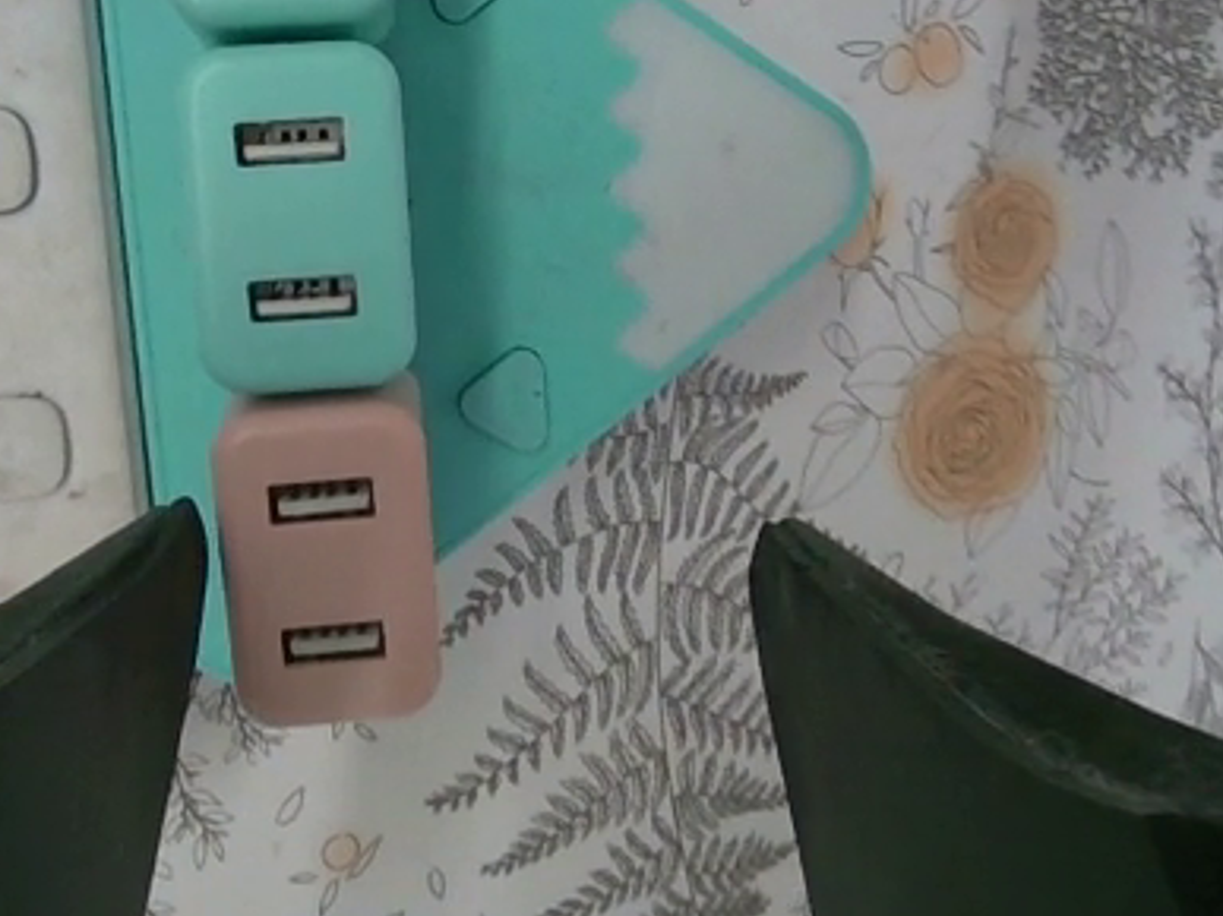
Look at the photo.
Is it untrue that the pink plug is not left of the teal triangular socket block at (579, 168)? Yes
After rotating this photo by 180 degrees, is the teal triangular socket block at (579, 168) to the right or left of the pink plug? Left
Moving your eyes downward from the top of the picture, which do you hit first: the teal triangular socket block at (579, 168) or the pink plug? The teal triangular socket block
